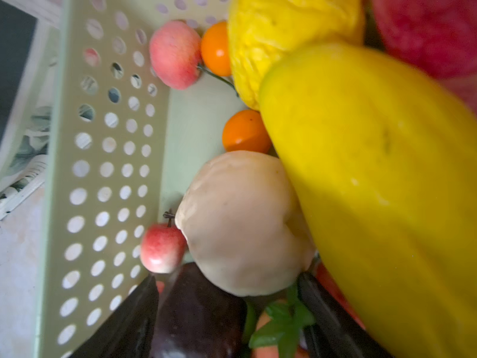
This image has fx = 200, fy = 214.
Question: Would a gripper moving from the small glossy pink-red round fruit at pixel (174, 41) to the long yellow fruit at pixel (407, 183) need to go rightward in the frame?
Answer: yes

Question: If the image were spun a whole turn in its own plane, would the long yellow fruit at pixel (407, 183) lie to the right or left of the small glossy pink-red round fruit at pixel (174, 41)?
Answer: right

